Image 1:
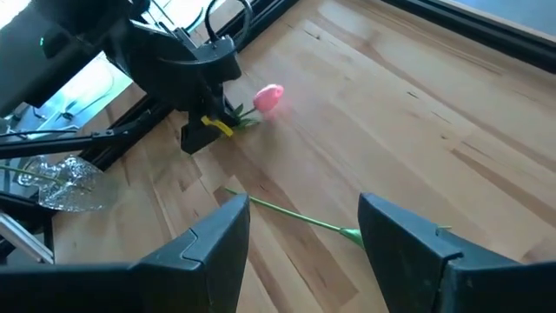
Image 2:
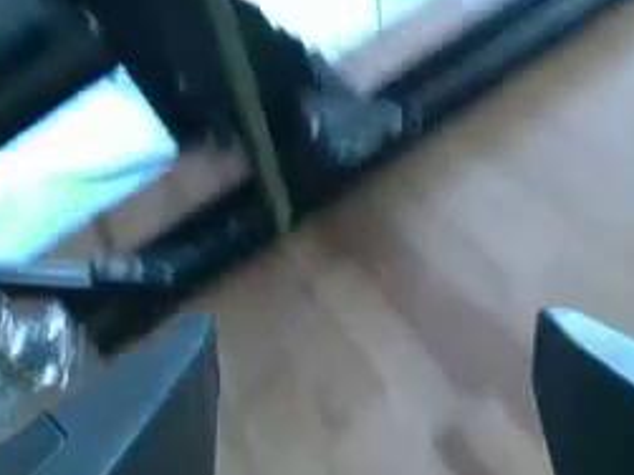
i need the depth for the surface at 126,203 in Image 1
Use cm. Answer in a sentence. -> From where the picture was taken, the surface at 126,203 in Image 1 is about 49.2 cm away.
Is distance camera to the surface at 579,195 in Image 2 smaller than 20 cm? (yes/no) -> No.
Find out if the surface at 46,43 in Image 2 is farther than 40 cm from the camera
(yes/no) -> Yes.
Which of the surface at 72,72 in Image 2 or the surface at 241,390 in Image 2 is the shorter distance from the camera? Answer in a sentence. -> When the surface at 72,72 in Image 2 and the surface at 241,390 in Image 2 are compared by distance to the camera, the closer is the surface at 241,390 in Image 2.
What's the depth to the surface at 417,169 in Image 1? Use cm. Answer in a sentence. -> In camera coordinates, the surface at 417,169 in Image 1 has a depth of 32.6 cm.
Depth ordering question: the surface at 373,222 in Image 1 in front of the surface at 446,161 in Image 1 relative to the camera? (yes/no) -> Yes.
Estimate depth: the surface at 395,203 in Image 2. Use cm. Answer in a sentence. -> The camera sees the surface at 395,203 in Image 2 at a depth of 59.9 cm.
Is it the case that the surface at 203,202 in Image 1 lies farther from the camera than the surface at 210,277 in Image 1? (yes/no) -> Yes.
